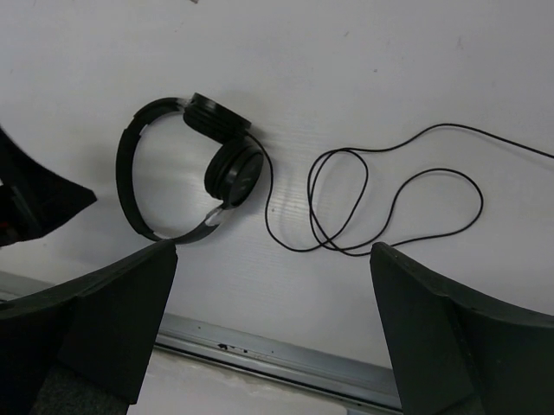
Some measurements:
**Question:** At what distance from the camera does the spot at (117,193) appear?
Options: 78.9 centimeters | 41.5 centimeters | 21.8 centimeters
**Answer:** 41.5 centimeters

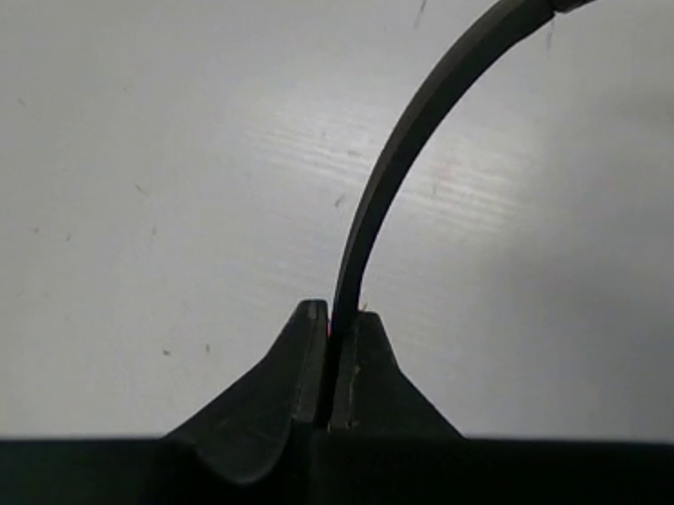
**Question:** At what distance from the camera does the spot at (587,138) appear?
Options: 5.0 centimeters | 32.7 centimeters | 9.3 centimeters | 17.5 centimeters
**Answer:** 32.7 centimeters

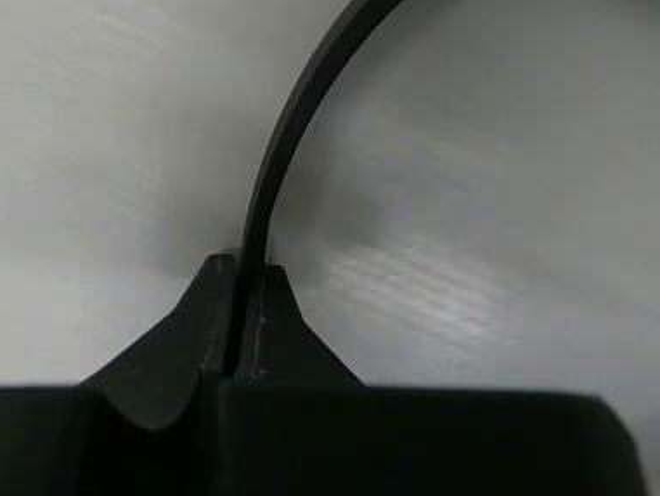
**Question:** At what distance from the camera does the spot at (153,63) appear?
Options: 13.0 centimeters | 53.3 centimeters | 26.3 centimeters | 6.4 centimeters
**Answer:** 13.0 centimeters

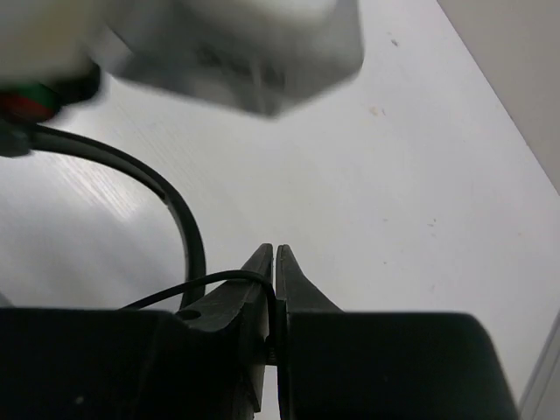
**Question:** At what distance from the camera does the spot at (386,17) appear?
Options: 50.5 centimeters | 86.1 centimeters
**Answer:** 50.5 centimeters

